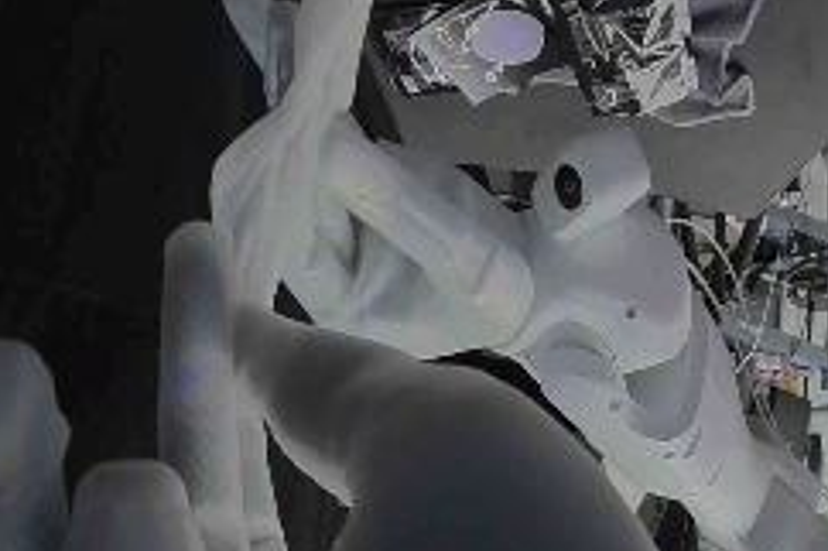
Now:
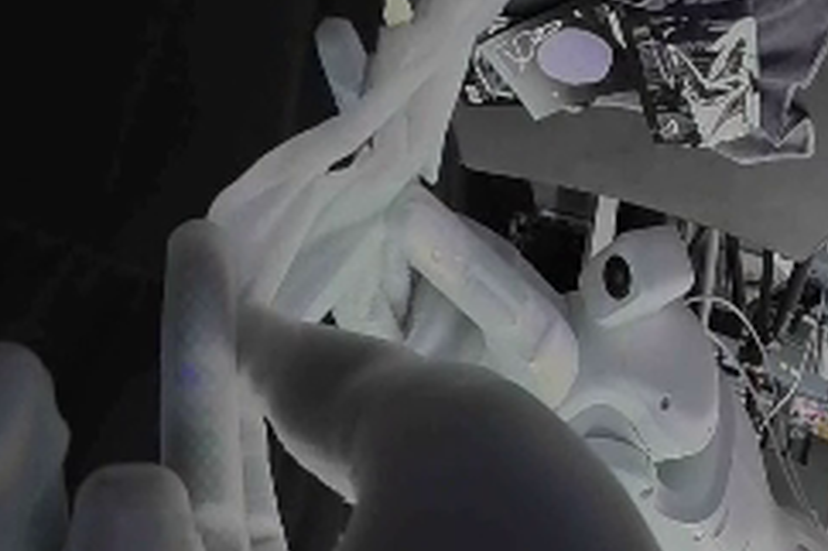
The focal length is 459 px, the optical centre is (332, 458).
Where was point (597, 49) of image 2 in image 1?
[528, 28]
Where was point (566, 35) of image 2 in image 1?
[497, 18]
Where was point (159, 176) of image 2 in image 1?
[101, 197]
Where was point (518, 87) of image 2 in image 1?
[454, 74]
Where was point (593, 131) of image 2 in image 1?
[532, 111]
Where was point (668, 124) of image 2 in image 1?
[606, 95]
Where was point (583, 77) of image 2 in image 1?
[517, 57]
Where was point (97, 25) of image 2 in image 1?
[30, 53]
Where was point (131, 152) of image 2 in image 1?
[71, 176]
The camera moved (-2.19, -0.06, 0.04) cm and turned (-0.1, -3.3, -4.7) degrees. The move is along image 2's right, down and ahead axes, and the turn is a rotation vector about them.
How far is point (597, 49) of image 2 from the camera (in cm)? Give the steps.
Same point in image 1: (528, 28)
Lens distortion: too large to triangulate
Depth by eye ≈ 37.2 cm
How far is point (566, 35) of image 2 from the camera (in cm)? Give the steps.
Same point in image 1: (497, 18)
Lens distortion: too large to triangulate
Depth by eye ≈ 37.3 cm
